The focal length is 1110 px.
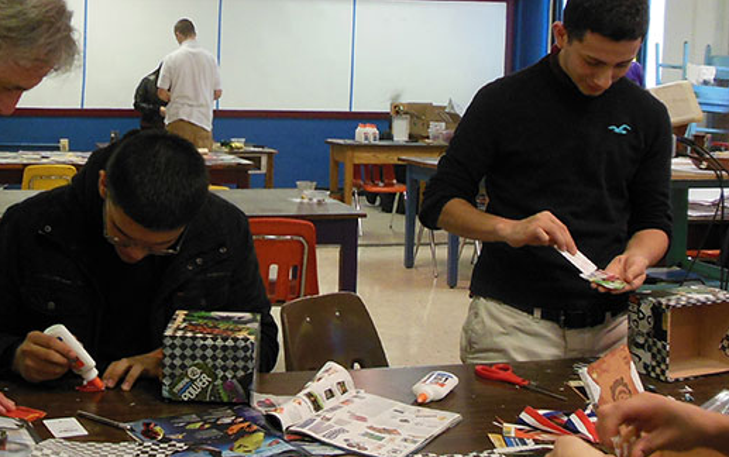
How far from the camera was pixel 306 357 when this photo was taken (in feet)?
8.72

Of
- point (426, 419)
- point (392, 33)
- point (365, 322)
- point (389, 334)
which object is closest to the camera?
point (426, 419)

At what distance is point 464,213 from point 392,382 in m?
0.56

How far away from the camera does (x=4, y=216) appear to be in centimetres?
232

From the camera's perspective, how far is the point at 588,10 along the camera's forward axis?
8.19ft

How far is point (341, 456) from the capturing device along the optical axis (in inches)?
70.5

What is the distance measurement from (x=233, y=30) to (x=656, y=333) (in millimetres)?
9993

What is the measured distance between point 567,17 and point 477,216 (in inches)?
19.5

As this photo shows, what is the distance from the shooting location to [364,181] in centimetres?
1054

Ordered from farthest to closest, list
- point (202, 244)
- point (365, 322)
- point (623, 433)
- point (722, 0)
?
point (722, 0)
point (365, 322)
point (202, 244)
point (623, 433)

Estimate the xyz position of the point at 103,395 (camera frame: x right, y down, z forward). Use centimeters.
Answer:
(-49, 31, 203)

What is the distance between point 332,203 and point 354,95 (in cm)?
740

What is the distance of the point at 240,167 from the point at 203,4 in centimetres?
483

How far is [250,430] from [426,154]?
780 centimetres

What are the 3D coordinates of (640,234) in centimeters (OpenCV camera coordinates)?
(65, 2, 268)

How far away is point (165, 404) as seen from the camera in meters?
2.00

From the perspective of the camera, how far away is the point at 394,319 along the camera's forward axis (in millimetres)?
6316

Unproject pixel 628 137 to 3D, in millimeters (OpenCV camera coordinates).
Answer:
(616, -211, 2678)

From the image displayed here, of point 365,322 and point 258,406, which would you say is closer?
point 258,406

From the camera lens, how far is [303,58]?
12.2 metres

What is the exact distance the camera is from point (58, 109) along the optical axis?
1148cm

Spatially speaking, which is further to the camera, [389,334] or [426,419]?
[389,334]
